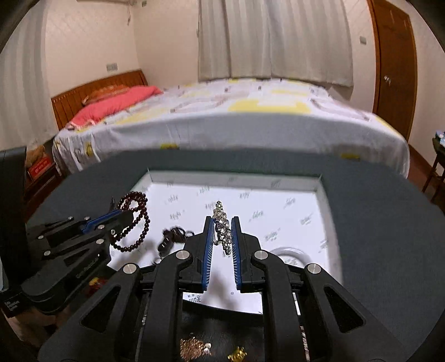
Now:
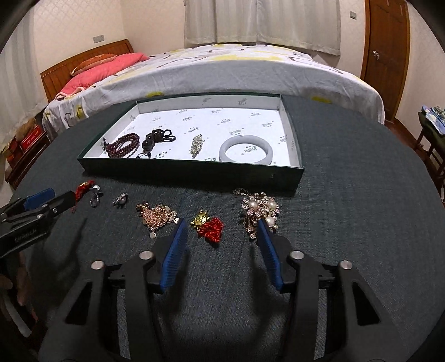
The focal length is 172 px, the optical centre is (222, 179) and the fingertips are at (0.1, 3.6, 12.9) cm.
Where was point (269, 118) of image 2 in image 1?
[306, 208]
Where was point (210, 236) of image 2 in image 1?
out of view
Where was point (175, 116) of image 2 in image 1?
[196, 199]
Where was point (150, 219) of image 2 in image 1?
[183, 350]
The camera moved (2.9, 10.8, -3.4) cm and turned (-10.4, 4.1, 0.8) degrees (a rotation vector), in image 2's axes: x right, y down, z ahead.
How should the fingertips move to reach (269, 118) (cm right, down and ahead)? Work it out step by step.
Match in image 1: (306, 208)
Lens distortion: too large to triangulate
Depth ≈ 28.7 cm
Right of the camera ≈ 8.4 cm
Down from the camera ≈ -11.0 cm
Offset = (right, down, depth) − fingertips = (8.4, -11.0, 28.7) − (0.1, 3.6, 12.9) = (8.3, -14.6, 15.8) cm
Between the fingers? no
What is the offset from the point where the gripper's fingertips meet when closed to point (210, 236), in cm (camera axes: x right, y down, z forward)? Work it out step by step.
Match in image 1: out of view, so can't triangulate
Depth ≈ 14.1 cm
Right of the camera ≈ -1.0 cm
Down from the camera ≈ 4.9 cm
Offset = (right, down, depth) − fingertips = (-1.0, 4.9, 14.1) − (0.1, 3.6, 12.9) = (-1.1, 1.3, 1.2) cm
Between the fingers? maybe
